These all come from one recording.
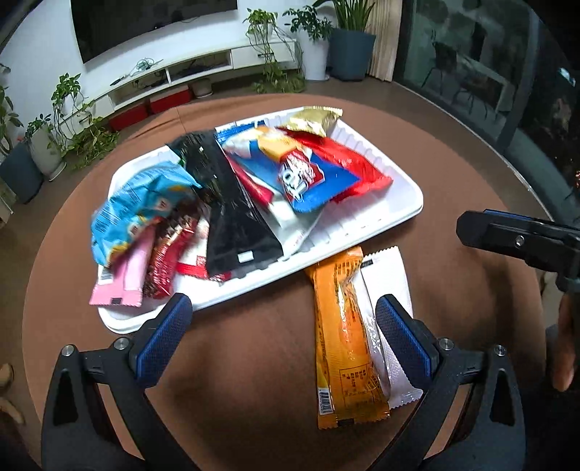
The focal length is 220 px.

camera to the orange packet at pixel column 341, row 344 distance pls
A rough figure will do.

It's roughly 14 cm from the lens.

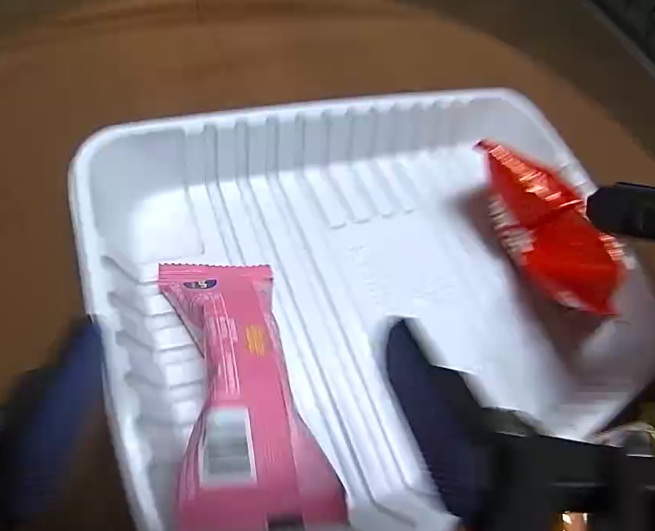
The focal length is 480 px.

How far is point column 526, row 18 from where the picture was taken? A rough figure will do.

178 cm.

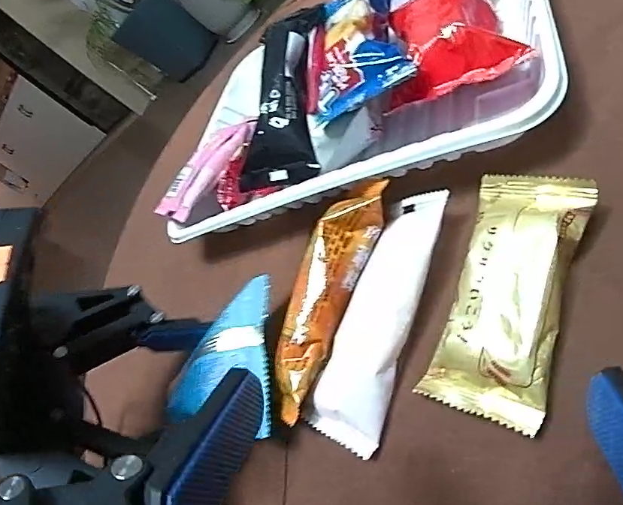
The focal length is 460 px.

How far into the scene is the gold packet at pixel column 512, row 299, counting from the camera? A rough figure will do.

The camera is 16 cm from the gold packet at pixel column 512, row 299.

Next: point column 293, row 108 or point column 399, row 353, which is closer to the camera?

Closer: point column 399, row 353

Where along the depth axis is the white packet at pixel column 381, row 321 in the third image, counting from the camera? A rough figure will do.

I'd estimate 19 cm.

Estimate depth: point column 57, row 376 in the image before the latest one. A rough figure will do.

Roughly 8 cm.

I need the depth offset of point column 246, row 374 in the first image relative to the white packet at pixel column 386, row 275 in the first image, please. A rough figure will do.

Around -4 cm, I think.

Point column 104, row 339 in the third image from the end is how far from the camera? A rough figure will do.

Depth: 14 cm.

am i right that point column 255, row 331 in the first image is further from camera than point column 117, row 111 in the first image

no

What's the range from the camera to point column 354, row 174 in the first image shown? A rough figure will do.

It's 18 cm away.

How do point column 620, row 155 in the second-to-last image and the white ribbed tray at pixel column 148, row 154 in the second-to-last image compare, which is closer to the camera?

That's the white ribbed tray at pixel column 148, row 154 in the second-to-last image.

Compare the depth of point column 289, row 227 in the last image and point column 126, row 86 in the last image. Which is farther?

My answer is point column 126, row 86 in the last image.

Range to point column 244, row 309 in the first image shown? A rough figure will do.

17 cm.

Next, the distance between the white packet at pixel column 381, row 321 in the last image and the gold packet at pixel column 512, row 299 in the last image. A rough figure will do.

Just about 6 cm.

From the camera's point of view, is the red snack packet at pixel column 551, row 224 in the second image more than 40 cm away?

no

